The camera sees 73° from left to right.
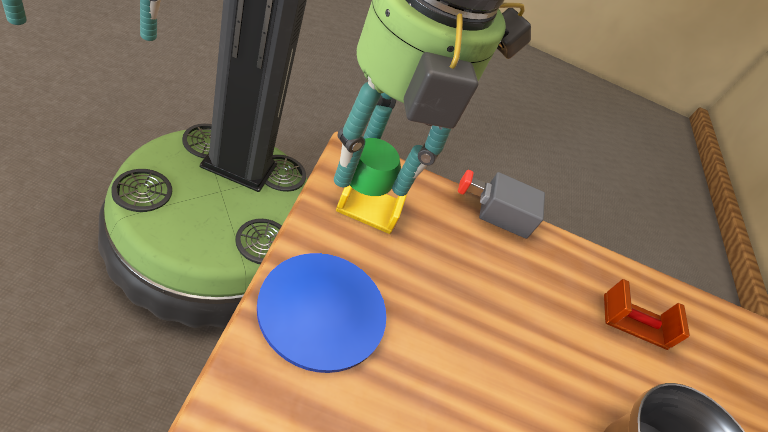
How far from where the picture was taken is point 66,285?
1328 millimetres

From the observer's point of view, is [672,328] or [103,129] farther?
[103,129]

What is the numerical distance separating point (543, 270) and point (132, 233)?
3.037ft

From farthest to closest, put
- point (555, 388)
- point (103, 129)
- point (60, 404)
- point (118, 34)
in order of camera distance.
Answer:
point (118, 34) > point (103, 129) > point (60, 404) > point (555, 388)

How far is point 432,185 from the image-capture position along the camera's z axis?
0.881 m

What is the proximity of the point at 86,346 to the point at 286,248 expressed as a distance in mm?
841

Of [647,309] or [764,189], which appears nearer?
[647,309]

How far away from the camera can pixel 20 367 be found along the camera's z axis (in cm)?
118.0

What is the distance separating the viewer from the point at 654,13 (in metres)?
2.747

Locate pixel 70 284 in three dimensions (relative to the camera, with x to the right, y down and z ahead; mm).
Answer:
(-802, 175, 1333)

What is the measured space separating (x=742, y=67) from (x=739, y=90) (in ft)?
0.410

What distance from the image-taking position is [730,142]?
106.89 inches

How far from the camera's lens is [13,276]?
1.301 meters

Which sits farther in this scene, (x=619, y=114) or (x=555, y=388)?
(x=619, y=114)

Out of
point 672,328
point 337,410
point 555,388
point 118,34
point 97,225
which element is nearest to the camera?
point 337,410

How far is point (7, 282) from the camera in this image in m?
1.287

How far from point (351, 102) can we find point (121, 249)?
119.1 cm

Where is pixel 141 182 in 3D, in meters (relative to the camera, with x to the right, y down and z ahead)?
(-0.609, -0.084, 1.307)

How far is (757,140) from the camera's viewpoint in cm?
252.5

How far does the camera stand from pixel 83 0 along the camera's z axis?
204.1 cm

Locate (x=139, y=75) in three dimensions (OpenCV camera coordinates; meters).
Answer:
(-0.883, -0.507, 1.880)

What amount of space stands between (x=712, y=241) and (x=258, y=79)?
217.9 centimetres

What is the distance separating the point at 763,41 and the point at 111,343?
3.242 meters
